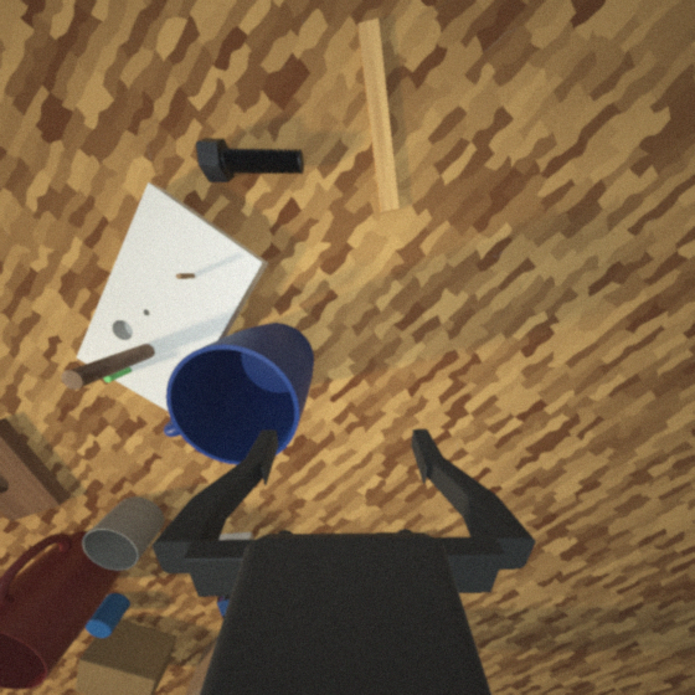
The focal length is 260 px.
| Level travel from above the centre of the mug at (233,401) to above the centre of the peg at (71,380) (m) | 0.12 m |
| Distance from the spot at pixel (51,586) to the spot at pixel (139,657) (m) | 0.19 m |
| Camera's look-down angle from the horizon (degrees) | 73 deg |
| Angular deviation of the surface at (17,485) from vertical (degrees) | 90 deg |
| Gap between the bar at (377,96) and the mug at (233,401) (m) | 0.12 m |
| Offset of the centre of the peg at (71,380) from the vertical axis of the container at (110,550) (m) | 0.22 m |
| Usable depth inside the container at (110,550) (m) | 0.04 m |
